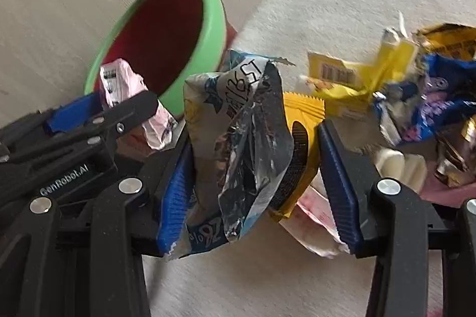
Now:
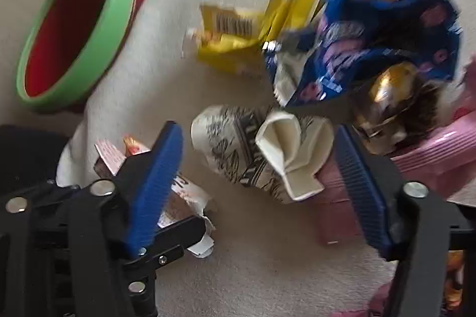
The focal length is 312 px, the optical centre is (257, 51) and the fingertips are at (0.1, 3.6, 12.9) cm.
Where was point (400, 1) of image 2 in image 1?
out of view
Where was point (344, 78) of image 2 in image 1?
[434, 123]
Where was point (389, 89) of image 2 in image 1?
[474, 132]
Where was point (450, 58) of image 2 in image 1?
out of view
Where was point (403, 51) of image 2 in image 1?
out of view
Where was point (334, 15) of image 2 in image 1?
[430, 72]
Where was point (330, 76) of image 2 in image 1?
[423, 121]
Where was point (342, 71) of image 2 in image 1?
[433, 118]
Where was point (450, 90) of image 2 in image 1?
out of view
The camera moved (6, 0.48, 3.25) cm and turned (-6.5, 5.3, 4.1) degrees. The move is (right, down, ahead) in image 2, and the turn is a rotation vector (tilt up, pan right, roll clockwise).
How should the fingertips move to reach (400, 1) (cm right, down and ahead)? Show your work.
Same point in image 1: out of view, so can't triangulate
Depth by eye ≈ 17.0 cm
Right of the camera ≈ 8.5 cm
Down from the camera ≈ -3.0 cm
Offset = (right, down, depth) - fingertips = (8.5, -3.0, 17.0) - (0.1, 3.6, 12.9) = (8.4, -6.6, 4.1) cm
Between the fingers? no
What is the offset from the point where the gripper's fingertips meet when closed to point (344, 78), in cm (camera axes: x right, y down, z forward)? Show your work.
Same point in image 1: (434, 123)
Lens distortion: too large to triangulate
Depth by eye ≈ 17.2 cm
Right of the camera ≈ 4.9 cm
Down from the camera ≈ 1.6 cm
Offset = (right, down, depth) - fingertips = (4.9, 1.6, 17.2) - (0.1, 3.6, 12.9) = (4.8, -2.0, 4.3) cm
Between the fingers? no
